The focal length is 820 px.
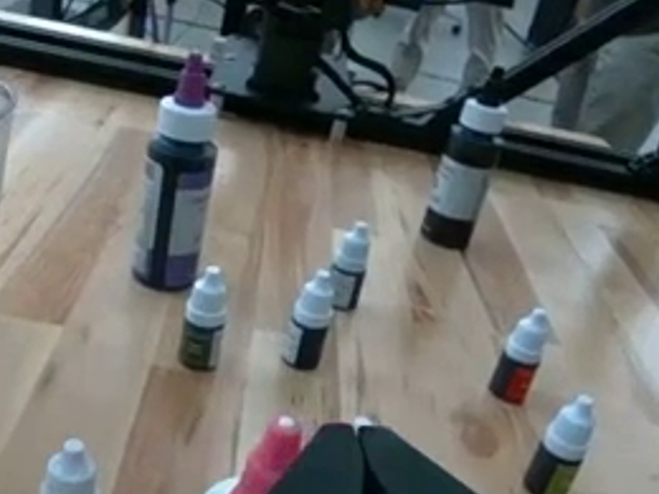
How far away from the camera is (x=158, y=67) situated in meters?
0.746

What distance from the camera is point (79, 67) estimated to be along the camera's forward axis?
71.6 centimetres

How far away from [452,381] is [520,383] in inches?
1.30

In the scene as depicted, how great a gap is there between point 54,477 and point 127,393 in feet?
0.339

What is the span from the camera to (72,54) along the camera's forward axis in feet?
2.353

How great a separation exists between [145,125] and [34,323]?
1.004 feet

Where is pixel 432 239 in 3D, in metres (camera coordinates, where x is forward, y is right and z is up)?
(0.563, 0.069, 0.004)

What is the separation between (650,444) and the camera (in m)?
0.396

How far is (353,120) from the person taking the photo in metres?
0.726

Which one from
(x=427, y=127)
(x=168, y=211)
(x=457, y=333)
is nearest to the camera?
(x=168, y=211)

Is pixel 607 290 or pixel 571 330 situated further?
pixel 607 290

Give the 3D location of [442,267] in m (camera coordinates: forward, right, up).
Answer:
(0.532, 0.071, -0.014)

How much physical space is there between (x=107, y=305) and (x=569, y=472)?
22.8 centimetres

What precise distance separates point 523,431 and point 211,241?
21.3 centimetres

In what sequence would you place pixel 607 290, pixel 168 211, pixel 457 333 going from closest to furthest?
pixel 168 211 → pixel 457 333 → pixel 607 290

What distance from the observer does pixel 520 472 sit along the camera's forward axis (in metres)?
0.354

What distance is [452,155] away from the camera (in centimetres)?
54.3

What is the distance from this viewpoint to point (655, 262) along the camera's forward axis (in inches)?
24.68

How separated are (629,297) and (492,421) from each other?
21.7 cm

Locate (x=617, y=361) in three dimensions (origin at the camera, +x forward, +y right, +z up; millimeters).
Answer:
(468, 163, -65)

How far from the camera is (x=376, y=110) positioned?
734 mm

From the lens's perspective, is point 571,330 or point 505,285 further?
point 505,285
